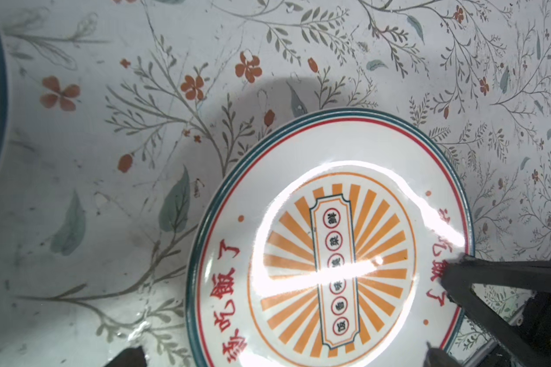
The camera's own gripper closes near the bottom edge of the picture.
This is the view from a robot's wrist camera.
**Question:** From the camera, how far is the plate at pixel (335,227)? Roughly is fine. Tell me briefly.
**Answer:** 7 in, roughly.

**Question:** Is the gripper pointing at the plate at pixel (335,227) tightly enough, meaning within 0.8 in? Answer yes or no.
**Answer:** No

